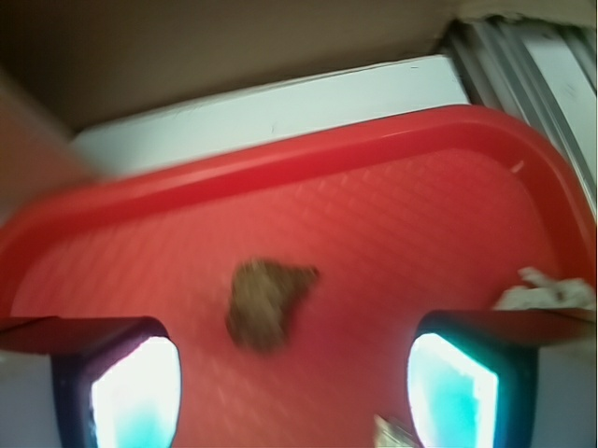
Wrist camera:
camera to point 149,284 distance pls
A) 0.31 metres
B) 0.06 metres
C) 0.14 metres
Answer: C) 0.14 metres
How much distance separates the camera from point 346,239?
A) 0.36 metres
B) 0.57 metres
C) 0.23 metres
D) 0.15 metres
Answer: D) 0.15 metres
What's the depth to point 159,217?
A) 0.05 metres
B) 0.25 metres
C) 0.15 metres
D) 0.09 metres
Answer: C) 0.15 metres
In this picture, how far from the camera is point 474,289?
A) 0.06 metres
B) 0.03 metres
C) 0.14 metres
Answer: C) 0.14 metres
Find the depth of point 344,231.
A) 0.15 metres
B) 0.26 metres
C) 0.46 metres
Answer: A) 0.15 metres
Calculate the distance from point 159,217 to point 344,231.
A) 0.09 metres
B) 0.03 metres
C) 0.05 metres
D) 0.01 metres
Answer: A) 0.09 metres
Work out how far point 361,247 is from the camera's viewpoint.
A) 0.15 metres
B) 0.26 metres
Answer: A) 0.15 metres
